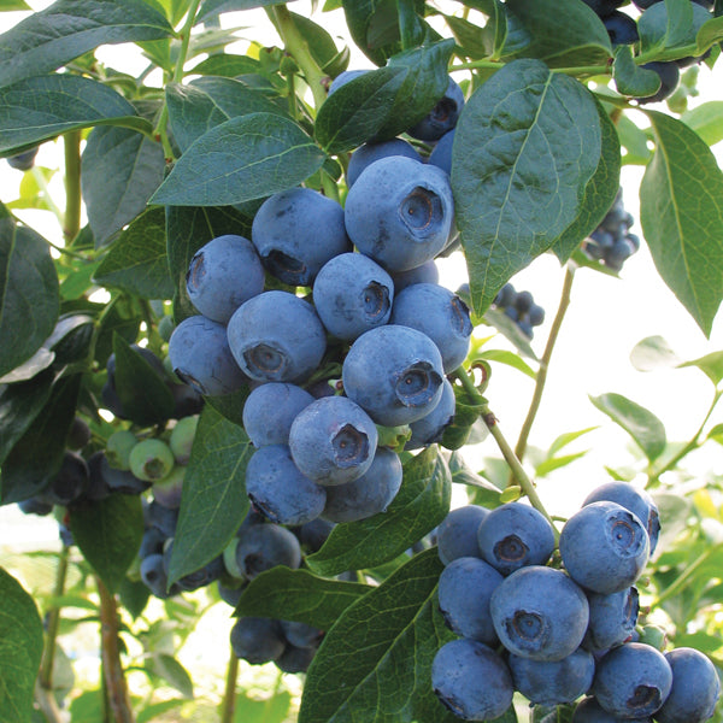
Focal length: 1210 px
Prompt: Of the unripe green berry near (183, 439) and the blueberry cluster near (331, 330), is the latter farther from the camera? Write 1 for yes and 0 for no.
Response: 0

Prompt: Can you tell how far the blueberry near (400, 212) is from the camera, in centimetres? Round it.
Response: 19 centimetres

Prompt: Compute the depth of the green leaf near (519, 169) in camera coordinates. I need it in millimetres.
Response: 203 millimetres

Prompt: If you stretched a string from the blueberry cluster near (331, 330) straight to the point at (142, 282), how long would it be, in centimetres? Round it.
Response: 8 centimetres

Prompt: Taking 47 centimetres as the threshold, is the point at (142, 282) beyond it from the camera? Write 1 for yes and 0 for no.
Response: 0

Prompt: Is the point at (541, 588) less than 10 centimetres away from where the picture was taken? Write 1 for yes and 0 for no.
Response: 0

